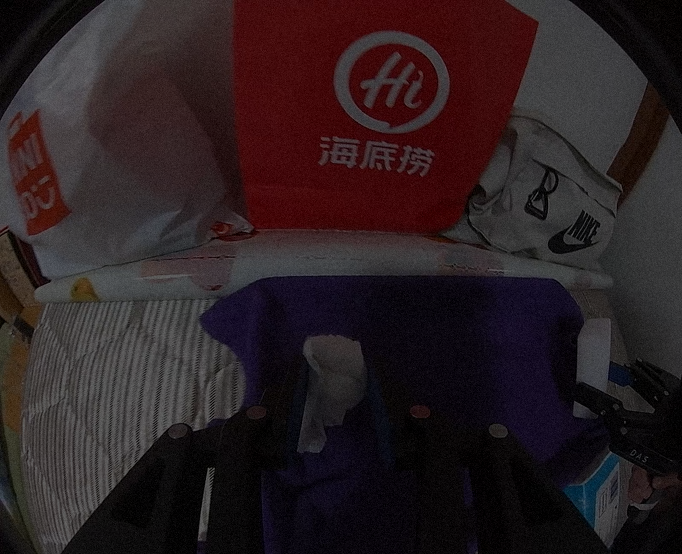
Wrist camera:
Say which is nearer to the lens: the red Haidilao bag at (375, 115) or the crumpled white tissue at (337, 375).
crumpled white tissue
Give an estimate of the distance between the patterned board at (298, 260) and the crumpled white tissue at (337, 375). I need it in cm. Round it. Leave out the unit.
10
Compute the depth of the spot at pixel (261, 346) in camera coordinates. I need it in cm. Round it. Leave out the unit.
15
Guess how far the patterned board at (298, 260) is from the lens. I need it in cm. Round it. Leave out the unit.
19
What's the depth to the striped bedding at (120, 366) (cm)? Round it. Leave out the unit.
15
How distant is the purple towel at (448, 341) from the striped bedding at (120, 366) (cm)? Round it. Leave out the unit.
28
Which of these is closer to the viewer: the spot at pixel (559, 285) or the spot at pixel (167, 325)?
spot at pixel (167, 325)
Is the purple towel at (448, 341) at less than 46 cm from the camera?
yep
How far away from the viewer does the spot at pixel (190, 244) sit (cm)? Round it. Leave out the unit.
19
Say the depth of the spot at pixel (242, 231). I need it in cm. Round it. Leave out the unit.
24
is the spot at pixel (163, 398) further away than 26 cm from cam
nope
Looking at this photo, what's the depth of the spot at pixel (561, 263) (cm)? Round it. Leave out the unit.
26
